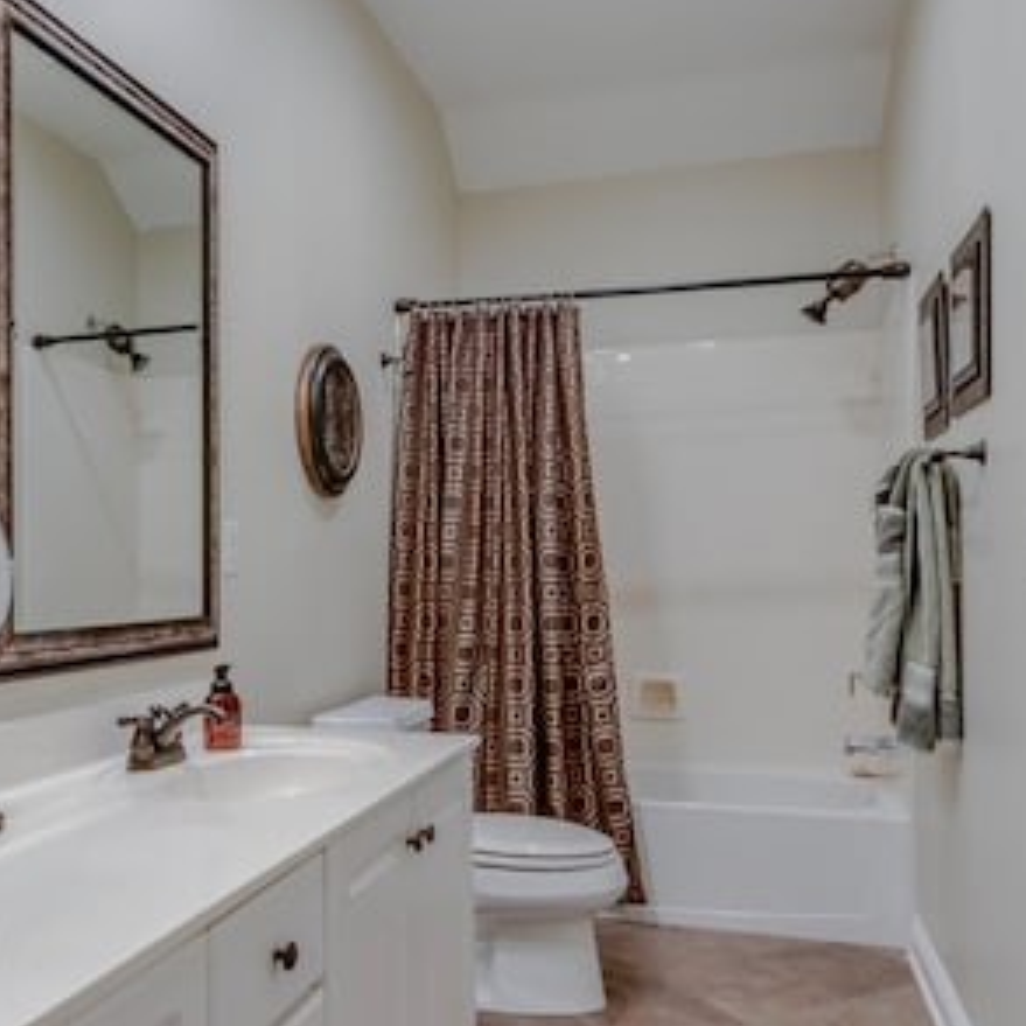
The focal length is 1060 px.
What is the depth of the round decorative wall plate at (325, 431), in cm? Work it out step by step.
Edges: (325, 342), (334, 500)
True size: about 40.9 cm
Size in pixels = sqrt((334 - 325)^2 + (500 - 342)^2) = 158 px
Distance from the camera = focal length * true size / size in pixels = 1060 * 40.9 / 158 = 274.4 cm
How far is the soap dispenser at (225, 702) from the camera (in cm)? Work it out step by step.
Edges: (223, 663), (223, 751)
True size: about 15.9 cm
Size in pixels = 751 - 663 = 88 px
Distance from the camera = focal length * true size / size in pixels = 1060 * 15.9 / 88 = 191.5 cm
